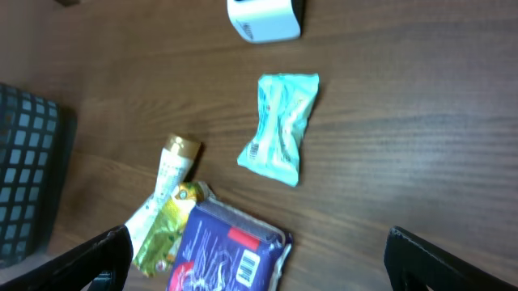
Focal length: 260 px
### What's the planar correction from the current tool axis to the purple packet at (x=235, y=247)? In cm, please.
2.4 left and 14.7 down

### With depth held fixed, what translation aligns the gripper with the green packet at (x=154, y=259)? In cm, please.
13.6 left and 21.1 down

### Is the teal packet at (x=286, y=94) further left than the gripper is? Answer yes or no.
No

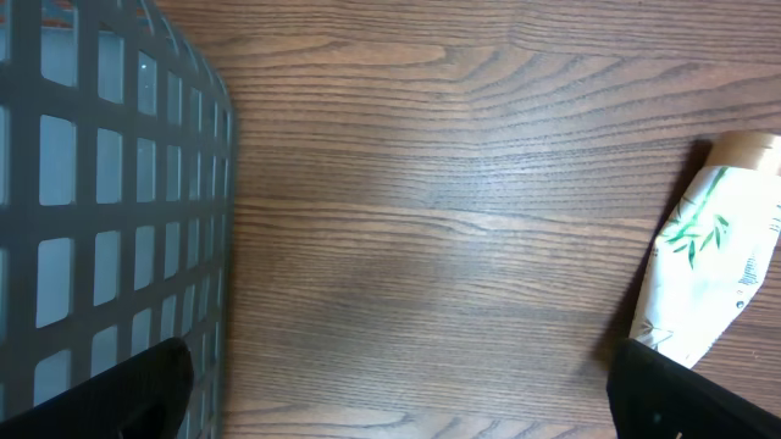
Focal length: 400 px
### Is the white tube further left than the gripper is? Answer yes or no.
No

